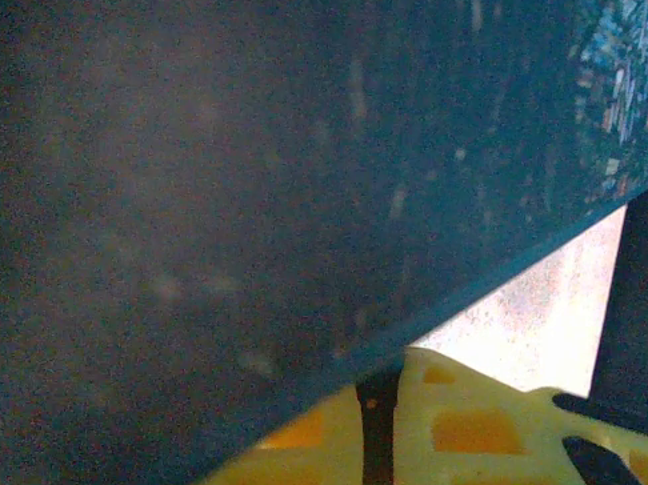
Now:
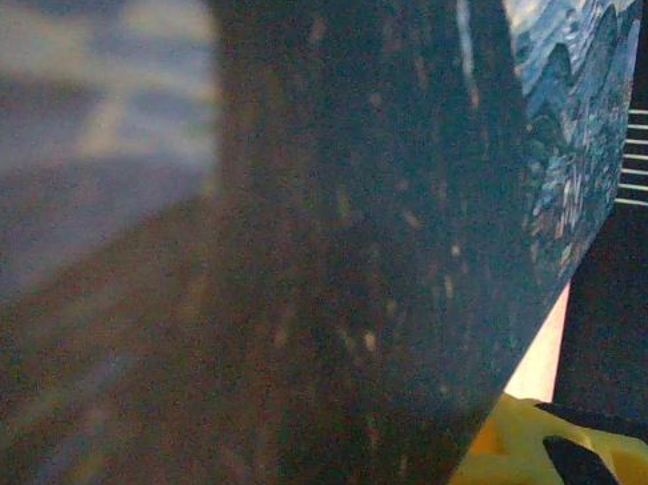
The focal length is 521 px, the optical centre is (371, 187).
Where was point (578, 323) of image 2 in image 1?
[627, 281]
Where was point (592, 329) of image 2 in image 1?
[641, 289]
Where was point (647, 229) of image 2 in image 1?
out of view
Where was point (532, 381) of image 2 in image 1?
[578, 331]
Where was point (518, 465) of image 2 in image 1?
on the gripper
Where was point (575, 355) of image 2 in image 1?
[622, 314]
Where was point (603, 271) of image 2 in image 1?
out of view
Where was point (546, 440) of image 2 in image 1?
on the gripper
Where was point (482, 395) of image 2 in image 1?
on the gripper
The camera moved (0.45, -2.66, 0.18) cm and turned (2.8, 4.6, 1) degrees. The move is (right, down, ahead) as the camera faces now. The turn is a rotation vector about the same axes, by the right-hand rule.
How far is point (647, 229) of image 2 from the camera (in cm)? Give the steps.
In image 1: out of view, so can't triangulate
Estimated depth ≈ 61.1 cm
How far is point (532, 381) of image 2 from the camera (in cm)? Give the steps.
In image 1: (578, 331)
Lens distortion: small
Without the rotation = (578, 331) rotated by (-2.8, -4.6, -1) degrees = (536, 351)
Parallax in y = 351 - 381 = -30 px
Pixels from centre = 351 - 187 = 164 px
Depth = (focal length · move down - pixels from centre · move ahead) / parallax = (521 · (-2.66) - 164 · 0.18) / (-30) = (-1385.86 - 29.52) / (-30) = -1415.38 / (-30) = 47.2 cm
